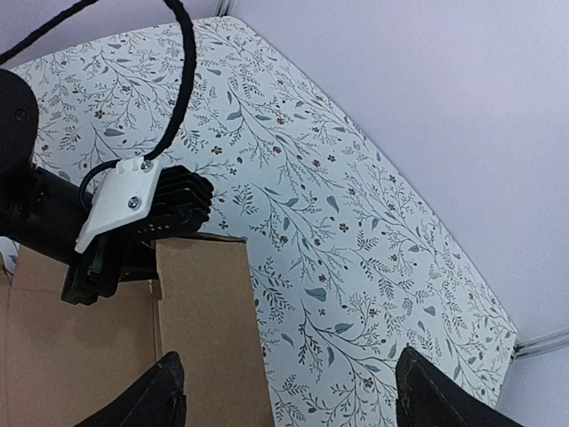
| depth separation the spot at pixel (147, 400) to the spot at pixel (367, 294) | 37.3 cm. |
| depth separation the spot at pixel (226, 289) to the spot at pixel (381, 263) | 30.1 cm. |
